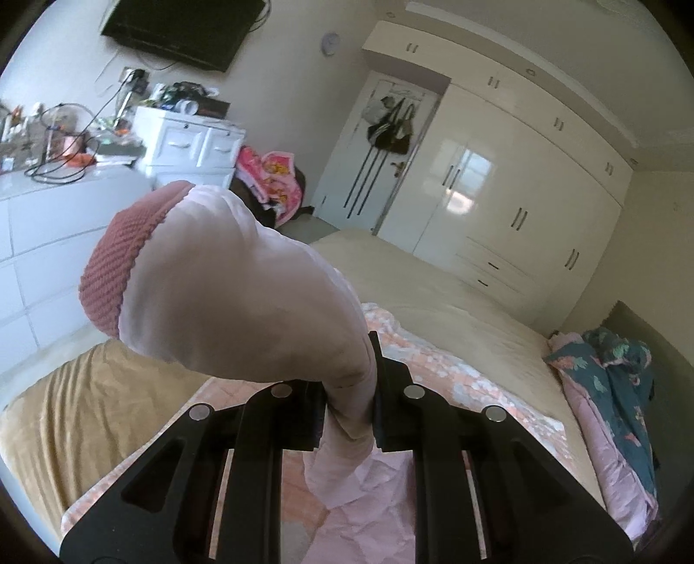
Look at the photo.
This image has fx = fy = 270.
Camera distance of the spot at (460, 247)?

Approximately 8 ft

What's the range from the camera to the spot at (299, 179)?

Approximately 7 ft

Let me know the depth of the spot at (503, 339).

Approximately 4 ft

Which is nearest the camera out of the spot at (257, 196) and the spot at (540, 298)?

The spot at (257, 196)

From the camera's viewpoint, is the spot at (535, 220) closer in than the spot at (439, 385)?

Nope

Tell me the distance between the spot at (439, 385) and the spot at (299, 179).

Approximately 6 ft

